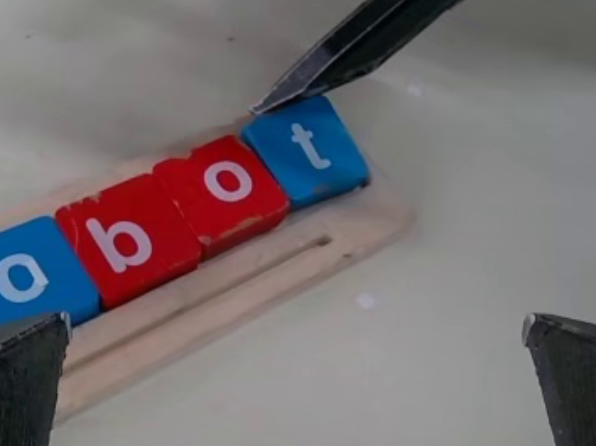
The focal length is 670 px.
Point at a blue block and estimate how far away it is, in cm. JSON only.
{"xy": [303, 142], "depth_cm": 21.0}
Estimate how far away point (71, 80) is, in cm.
21.5
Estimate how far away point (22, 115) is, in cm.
20.4
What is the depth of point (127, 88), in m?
0.217
